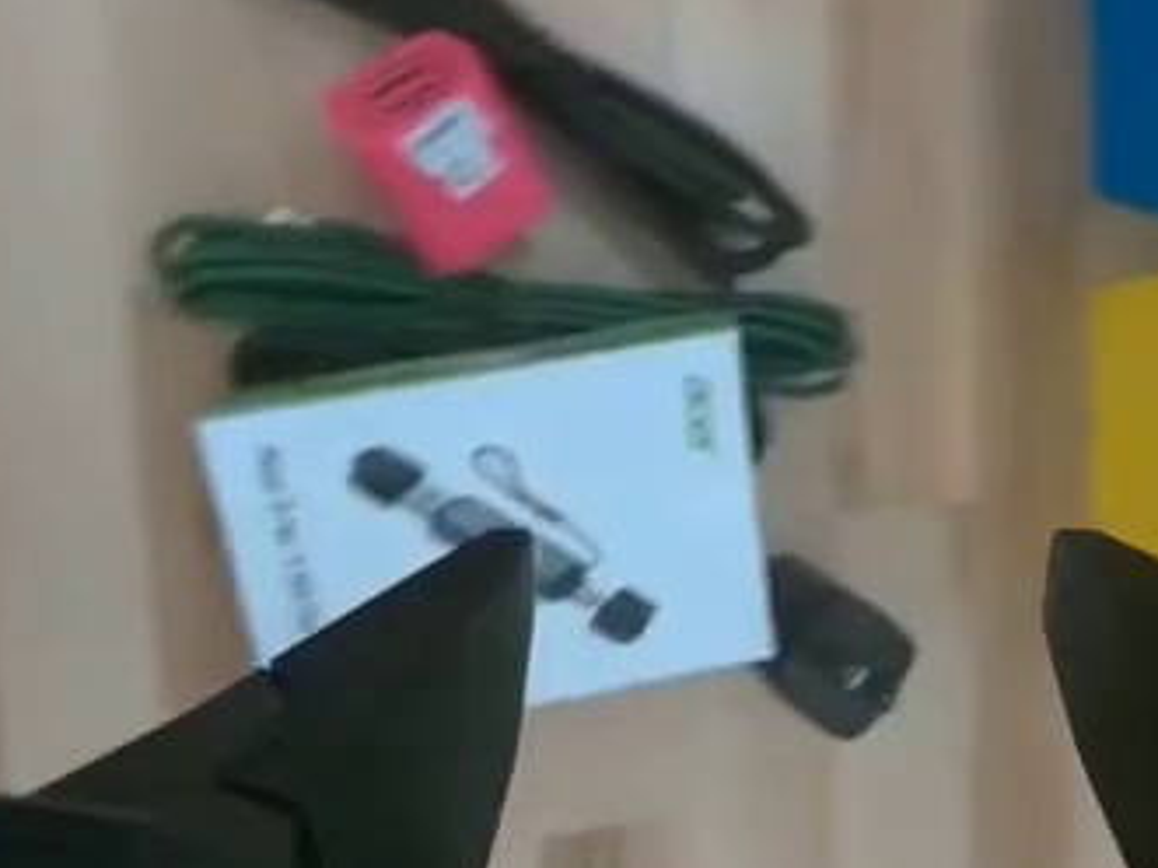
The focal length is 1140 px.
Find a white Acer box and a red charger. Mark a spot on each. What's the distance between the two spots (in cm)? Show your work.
White Acer box: at (568, 439), depth ≈ 25.1 cm
Red charger: at (421, 120), depth ≈ 23.3 cm
Gap in the image plane ≈ 7.2 cm
Depth gap = 25.1 − 23.3 = 1.8 cm
Total distance = √(gap in the image plane² + depth gap²) = √(7.2² + 1.8²) = 7.4 cm
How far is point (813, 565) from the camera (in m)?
0.324
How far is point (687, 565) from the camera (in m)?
0.265
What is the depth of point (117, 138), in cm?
26.0
